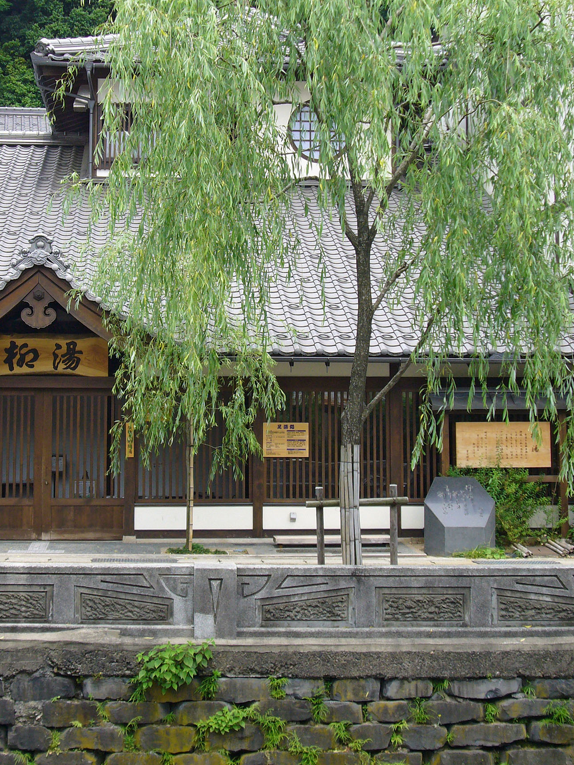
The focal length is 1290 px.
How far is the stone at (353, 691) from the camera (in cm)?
919.8
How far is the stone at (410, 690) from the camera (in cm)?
921.4
